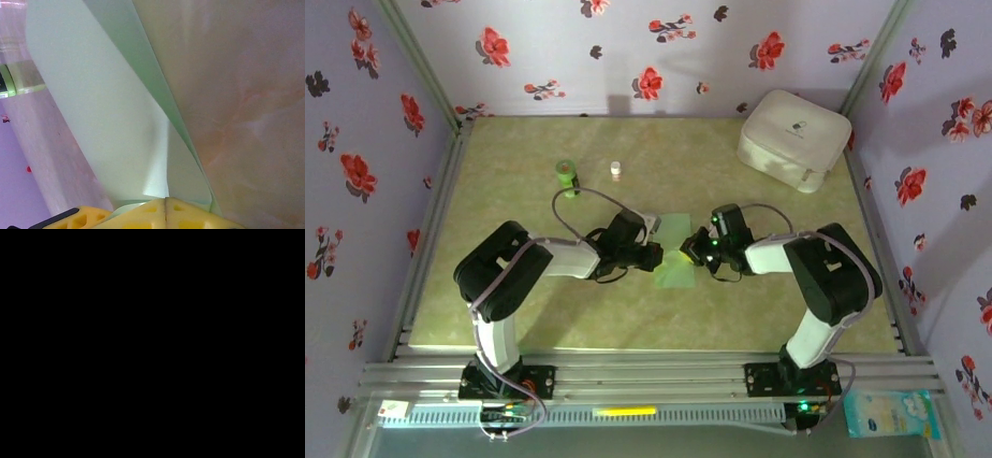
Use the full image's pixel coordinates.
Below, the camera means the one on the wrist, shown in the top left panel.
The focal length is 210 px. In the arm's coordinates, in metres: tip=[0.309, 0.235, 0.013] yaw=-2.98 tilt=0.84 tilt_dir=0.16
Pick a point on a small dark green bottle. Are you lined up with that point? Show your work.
Small dark green bottle: pixel (1, 79)
Going straight down, the gripper lands at: (169, 205)
Gap right in the image ~ -0.320 m
Gap up in the image ~ 0.018 m
Image right, in the arm's axes = (cos(yaw), sin(yaw)) = (cos(-2.98), sin(-2.98)) = (-0.987, -0.161)
Image up, in the arm's axes = (-sin(yaw), cos(yaw)) = (0.161, -0.987)
Move = gap right * image right + gap up * image up = -0.320 * (-0.987, -0.161) + 0.018 * (0.161, -0.987) = (0.319, 0.034) m
Target = tip + move = (0.309, 0.235) + (0.319, 0.034) = (0.628, 0.269) m
Distance to move = sqrt(0.319**2 + 0.034**2) = 0.321 m
Lined up (within 0.02 m)? 0.321 >= 0.02, so no
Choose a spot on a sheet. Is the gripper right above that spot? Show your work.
Sheet: pixel (92, 106)
Going straight down, the gripper lands at: (169, 205)
Gap right in the image ~ -0.056 m
Gap up in the image ~ 0.035 m
Image right, in the arm's axes = (cos(yaw), sin(yaw)) = (cos(-2.98), sin(-2.98)) = (-0.987, -0.161)
Image up, in the arm's axes = (-sin(yaw), cos(yaw)) = (0.161, -0.987)
Move = gap right * image right + gap up * image up = -0.056 * (-0.987, -0.161) + 0.035 * (0.161, -0.987) = (0.061, -0.026) m
Target = tip + move = (0.309, 0.235) + (0.061, -0.026) = (0.370, 0.209) m
Distance to move = sqrt(0.061**2 + (-0.026)**2) = 0.066 m
Lined up (within 0.02 m)? 0.066 >= 0.02, so no
